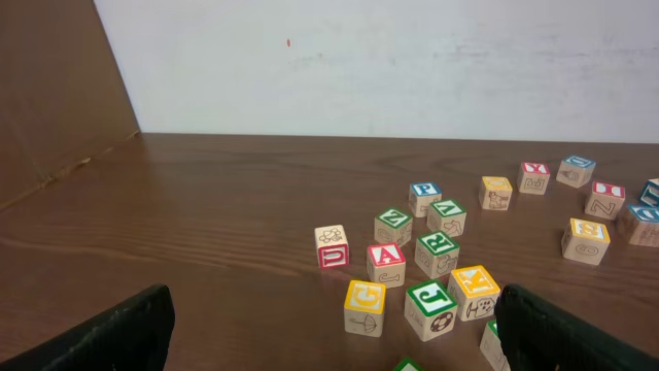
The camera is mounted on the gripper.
Question: How far forward is the yellow block at x=365, y=298, measured from the fingertips along where the gripper points?
a) 0.07 meters b) 0.03 meters c) 0.02 meters d) 0.13 meters
Answer: d

Question: Advance the TCP 0.08 meters along its approach direction: would it remain short of the arrow block at x=385, y=258?
a) Yes b) No
Answer: a

Question: Give the horizontal offset in the image from the fingertips to the yellow block at x=365, y=298.
a) right by 0.03 meters b) left by 0.03 meters
Answer: a

